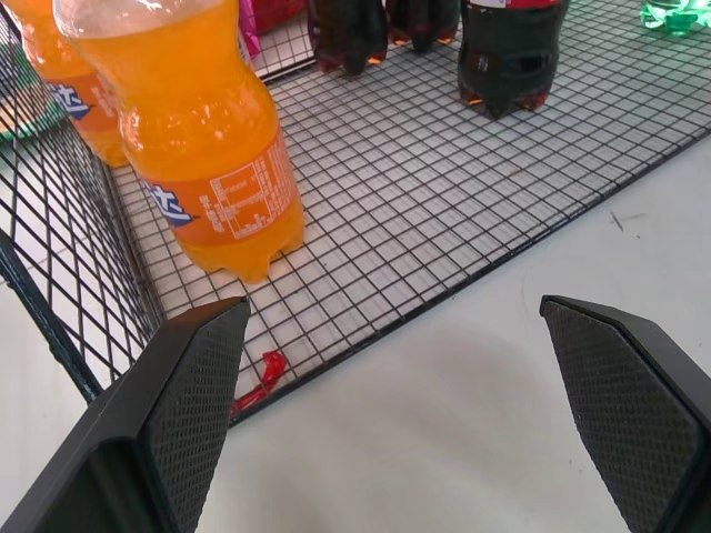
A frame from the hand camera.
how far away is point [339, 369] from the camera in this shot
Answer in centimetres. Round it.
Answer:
About 17 centimetres
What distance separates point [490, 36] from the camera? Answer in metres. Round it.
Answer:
About 0.24 metres
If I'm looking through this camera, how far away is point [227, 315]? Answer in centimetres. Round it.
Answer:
About 9 centimetres
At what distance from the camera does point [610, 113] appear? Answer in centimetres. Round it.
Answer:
About 27 centimetres
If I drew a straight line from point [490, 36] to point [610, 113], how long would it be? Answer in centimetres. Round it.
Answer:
About 9 centimetres
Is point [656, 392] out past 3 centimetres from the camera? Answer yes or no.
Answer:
Yes
